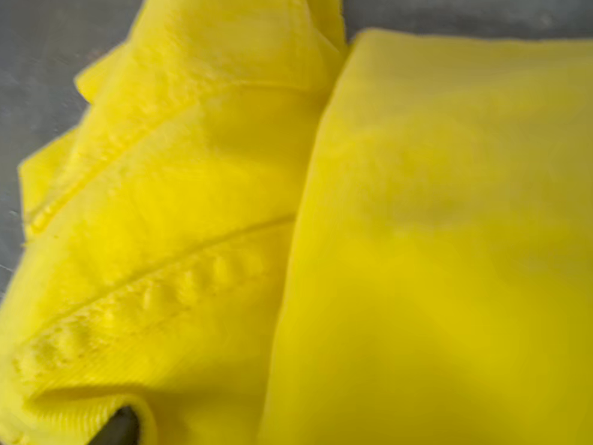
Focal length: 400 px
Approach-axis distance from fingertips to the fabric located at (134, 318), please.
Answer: About 0.022 m
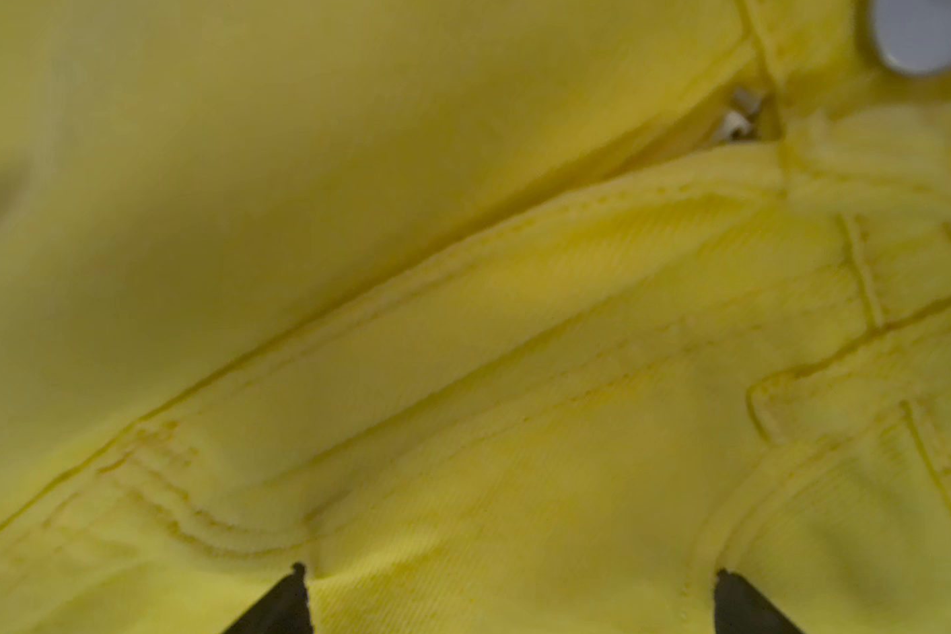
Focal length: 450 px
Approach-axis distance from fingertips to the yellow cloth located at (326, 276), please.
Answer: About 0.027 m
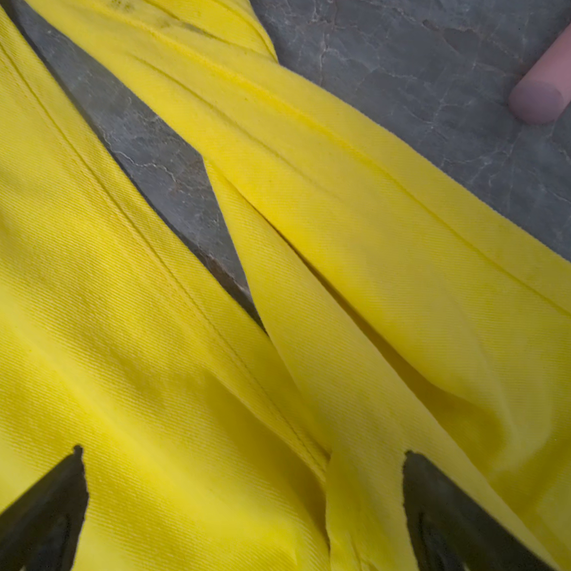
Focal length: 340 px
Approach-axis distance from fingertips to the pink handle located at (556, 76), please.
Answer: About 0.139 m
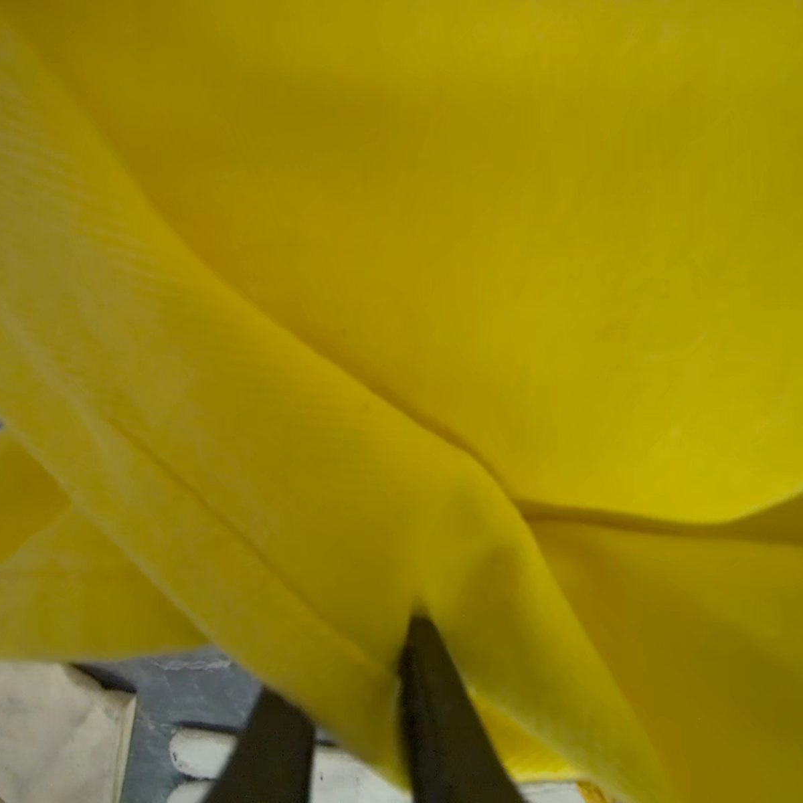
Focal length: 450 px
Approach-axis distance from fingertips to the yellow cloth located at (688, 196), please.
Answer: About 0.013 m
